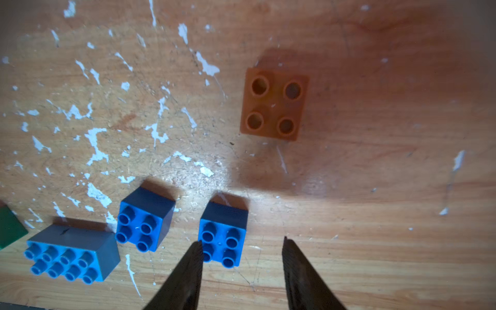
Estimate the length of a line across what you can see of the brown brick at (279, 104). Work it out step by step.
True size ≈ 3.0 cm
Edge pixels: (243, 99), (303, 108)
Size in the image = √((303 − 243)² + (108 − 99)²) = 61 px
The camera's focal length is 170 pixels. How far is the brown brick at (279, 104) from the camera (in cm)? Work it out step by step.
Distance = focal length × true size ÷ size in the image = 170 × 3.0 ÷ 61 = 8.4 cm
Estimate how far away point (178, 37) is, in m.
0.104
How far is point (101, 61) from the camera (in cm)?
11.4
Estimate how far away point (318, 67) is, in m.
0.100
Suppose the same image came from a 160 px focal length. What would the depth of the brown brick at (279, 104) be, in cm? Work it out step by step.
Distance = focal length × true size ÷ size in the image = 160 × 3.0 ÷ 61 = 7.9 cm
